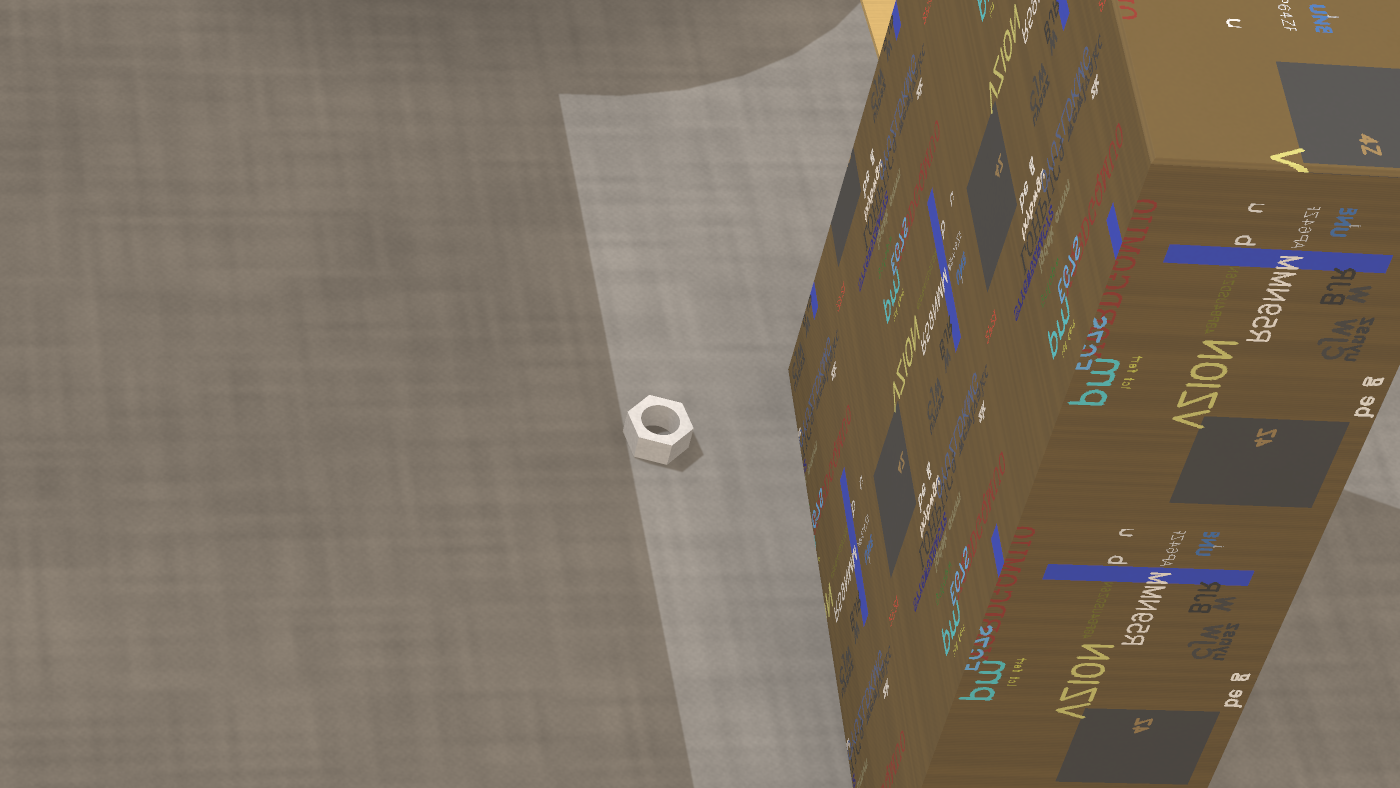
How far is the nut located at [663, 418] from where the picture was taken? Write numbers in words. thirty-six inches
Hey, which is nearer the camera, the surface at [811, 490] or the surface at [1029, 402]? the surface at [1029, 402]
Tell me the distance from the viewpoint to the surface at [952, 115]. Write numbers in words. thirty-one inches
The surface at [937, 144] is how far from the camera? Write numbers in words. thirty-two inches
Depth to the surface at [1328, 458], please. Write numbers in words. twenty-nine inches
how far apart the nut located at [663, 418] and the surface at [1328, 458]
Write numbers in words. eight inches
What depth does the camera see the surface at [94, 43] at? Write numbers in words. thirty-eight inches
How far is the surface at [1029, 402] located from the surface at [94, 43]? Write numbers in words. twelve inches
